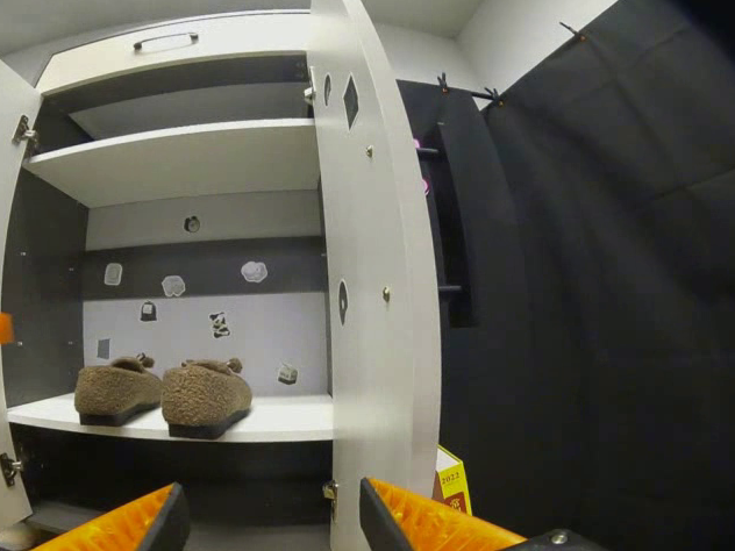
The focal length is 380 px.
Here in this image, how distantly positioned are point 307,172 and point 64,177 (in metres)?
0.439

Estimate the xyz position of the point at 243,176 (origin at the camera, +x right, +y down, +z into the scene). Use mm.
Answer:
(-214, -210, 628)

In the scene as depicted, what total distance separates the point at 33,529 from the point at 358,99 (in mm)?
744

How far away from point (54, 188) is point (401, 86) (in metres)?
1.058

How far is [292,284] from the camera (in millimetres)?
713

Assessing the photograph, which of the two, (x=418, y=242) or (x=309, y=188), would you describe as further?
(x=309, y=188)

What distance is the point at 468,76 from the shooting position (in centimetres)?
181.4

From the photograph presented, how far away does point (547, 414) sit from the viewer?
0.817 meters

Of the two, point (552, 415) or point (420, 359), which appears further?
point (552, 415)

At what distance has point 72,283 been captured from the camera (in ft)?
1.813

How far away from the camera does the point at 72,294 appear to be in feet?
1.801

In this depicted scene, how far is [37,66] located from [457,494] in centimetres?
106.7

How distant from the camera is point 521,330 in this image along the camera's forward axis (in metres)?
0.904

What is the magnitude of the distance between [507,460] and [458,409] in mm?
233

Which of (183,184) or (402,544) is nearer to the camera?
(402,544)

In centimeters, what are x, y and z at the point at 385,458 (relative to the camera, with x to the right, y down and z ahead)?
(1.6, 11.7, 19.1)

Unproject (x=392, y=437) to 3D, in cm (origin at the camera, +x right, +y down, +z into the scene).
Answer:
(1.8, 9.7, 18.4)

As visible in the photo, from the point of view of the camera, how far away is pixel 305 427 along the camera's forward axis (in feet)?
1.321

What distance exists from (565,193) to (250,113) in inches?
30.59

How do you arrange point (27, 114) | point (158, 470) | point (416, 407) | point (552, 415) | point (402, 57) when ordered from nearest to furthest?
point (416, 407) → point (27, 114) → point (158, 470) → point (552, 415) → point (402, 57)

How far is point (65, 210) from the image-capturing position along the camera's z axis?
52.6 centimetres

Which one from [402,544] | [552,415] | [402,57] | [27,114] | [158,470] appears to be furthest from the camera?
[402,57]

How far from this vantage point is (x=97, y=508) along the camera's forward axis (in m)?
0.335
